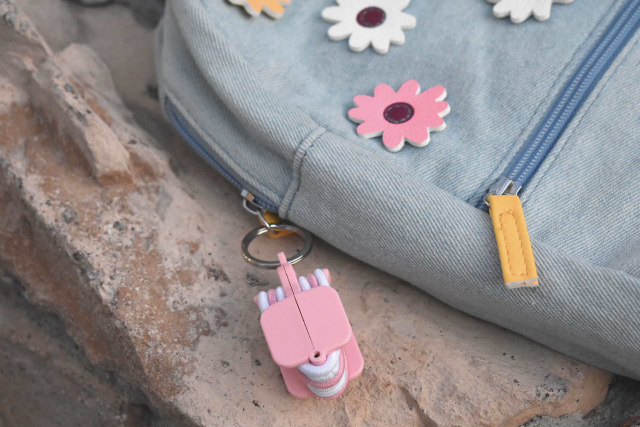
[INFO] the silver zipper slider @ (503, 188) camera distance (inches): 10.1
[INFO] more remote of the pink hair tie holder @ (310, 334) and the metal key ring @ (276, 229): metal key ring
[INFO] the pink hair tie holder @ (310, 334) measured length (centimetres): 5.5
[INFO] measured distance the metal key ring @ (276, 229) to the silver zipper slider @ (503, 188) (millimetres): 97
